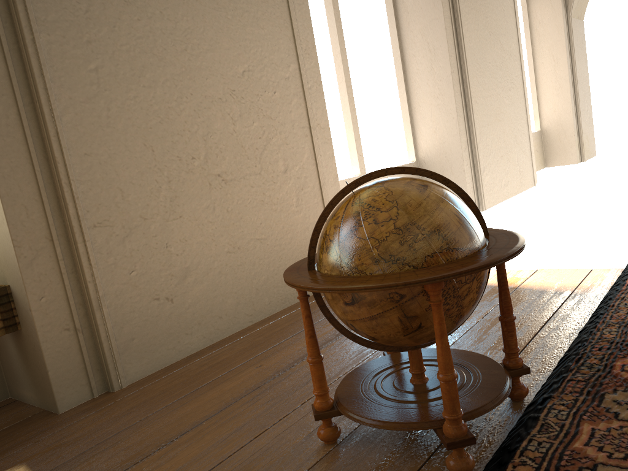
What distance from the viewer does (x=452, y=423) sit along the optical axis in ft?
8.14

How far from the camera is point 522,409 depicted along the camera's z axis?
3.01m

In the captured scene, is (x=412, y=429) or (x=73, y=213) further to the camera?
(x=73, y=213)

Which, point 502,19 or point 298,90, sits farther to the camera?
point 502,19

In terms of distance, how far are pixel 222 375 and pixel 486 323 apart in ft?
7.13

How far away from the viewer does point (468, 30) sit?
10.1 meters

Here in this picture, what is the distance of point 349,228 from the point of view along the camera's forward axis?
2.65 meters

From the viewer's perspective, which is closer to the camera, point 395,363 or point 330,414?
point 330,414

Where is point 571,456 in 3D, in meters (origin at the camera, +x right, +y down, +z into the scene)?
(1.18, 0.96, 2.49)

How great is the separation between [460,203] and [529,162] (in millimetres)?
10701

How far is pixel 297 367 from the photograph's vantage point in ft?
13.9

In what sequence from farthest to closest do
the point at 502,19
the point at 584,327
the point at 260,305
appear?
the point at 502,19 → the point at 260,305 → the point at 584,327

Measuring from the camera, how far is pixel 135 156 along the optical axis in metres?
4.64

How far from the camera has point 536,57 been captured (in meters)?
16.0

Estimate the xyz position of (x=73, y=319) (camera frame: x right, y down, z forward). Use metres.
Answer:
(-1.89, 0.57, 4.26)

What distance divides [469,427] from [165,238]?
10.1 ft

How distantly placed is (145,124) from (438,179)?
2.89 meters

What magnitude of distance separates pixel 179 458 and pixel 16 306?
1.98m

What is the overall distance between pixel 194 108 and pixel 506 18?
9.06 m

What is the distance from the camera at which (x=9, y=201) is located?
12.9 feet

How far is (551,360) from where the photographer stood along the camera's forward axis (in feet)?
11.6

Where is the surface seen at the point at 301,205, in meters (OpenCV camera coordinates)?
(-0.15, -0.47, 6.27)

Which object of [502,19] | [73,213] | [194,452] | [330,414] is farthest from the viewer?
[502,19]
